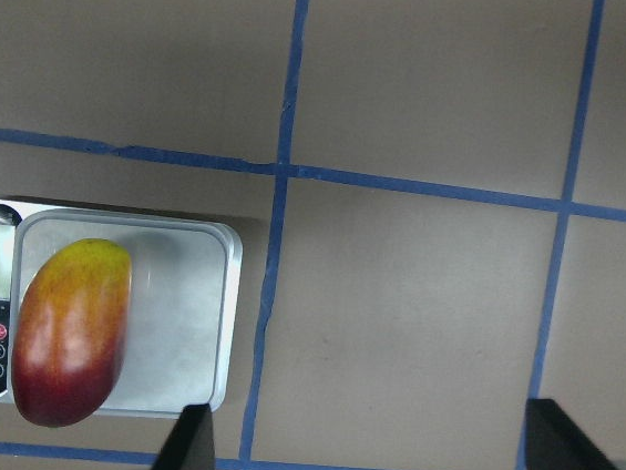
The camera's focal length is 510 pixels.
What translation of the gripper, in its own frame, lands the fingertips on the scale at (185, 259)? 11.4 cm left; 1.1 cm up; 20.8 cm forward.
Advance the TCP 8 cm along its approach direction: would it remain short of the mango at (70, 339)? Yes.
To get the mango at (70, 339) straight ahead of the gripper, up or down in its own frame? Down.
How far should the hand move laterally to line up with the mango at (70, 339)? 16.0 cm left.
